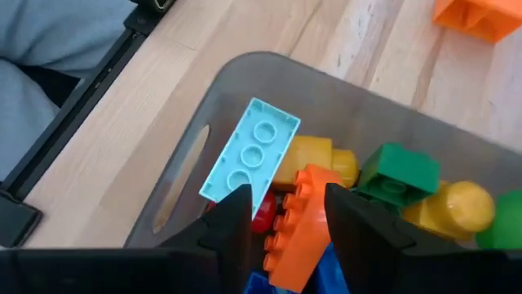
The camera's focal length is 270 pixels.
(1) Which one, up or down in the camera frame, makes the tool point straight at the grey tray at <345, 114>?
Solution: Up
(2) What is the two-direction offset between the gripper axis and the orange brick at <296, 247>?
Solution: Right 0.7cm, then down 3.8cm
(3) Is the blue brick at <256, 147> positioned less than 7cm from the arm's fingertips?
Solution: Yes
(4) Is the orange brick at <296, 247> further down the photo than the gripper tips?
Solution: Yes
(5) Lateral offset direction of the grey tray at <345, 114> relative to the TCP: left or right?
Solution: Right
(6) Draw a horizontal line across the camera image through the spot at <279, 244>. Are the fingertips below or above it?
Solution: Above
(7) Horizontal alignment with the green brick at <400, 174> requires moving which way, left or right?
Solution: Right
